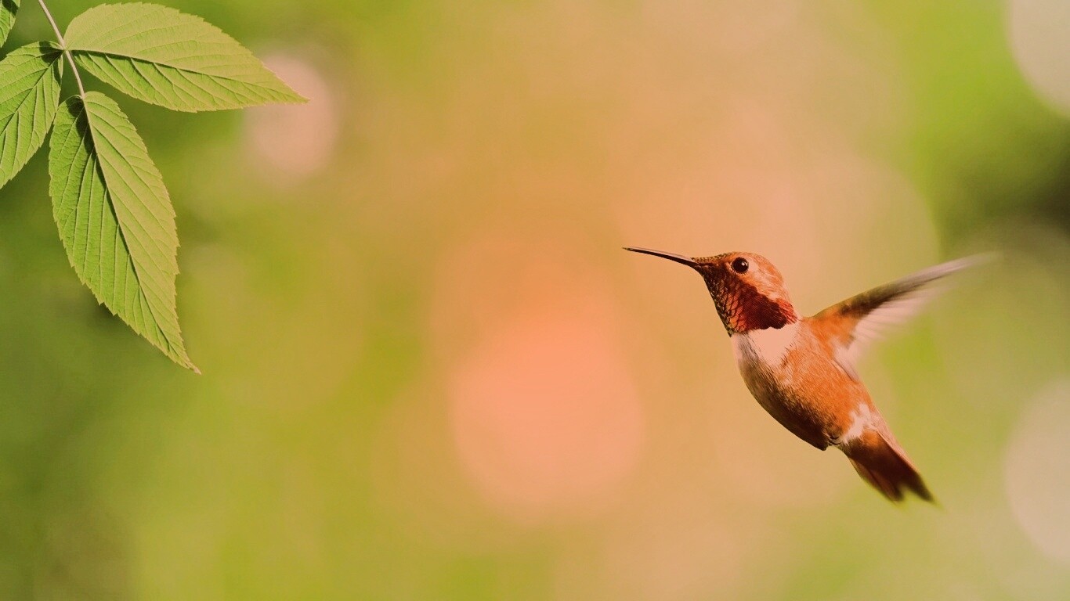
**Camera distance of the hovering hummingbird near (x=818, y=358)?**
About 15.6 cm.

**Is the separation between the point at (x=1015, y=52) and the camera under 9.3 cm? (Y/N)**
N.

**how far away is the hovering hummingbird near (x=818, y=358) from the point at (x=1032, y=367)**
About 6.4 cm.

